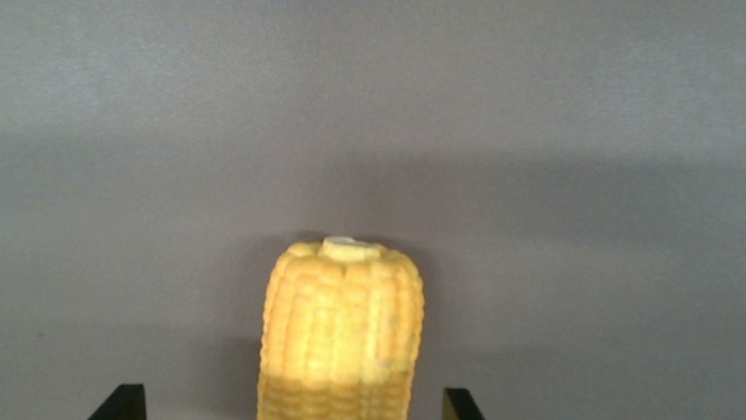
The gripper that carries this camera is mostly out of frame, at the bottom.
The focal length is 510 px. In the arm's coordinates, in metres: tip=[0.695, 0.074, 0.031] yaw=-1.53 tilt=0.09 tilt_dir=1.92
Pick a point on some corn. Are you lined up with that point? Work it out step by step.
Corn: pixel (335, 358)
Where the gripper would land: (298, 399)
Gap right in the image ≈ 0.014 m
Gap up in the image ≈ 0.019 m
Image right, in the arm's axes = (cos(yaw), sin(yaw)) = (cos(-1.53), sin(-1.53)) = (0.041, -0.999)
Image up, in the arm's axes = (-sin(yaw), cos(yaw)) = (0.999, 0.041)
Move = gap right * image right + gap up * image up = 0.014 * (0.041, -0.999) + 0.019 * (0.999, 0.041) = (0.020, -0.013) m
Goal = tip + move = (0.695, 0.074) + (0.020, -0.013) = (0.715, 0.061) m
Distance to move = sqrt(0.020^2 + (-0.013)^2) = 0.024 m
Lined up (within 0.02 m)? 0.024 >= 0.02, so no
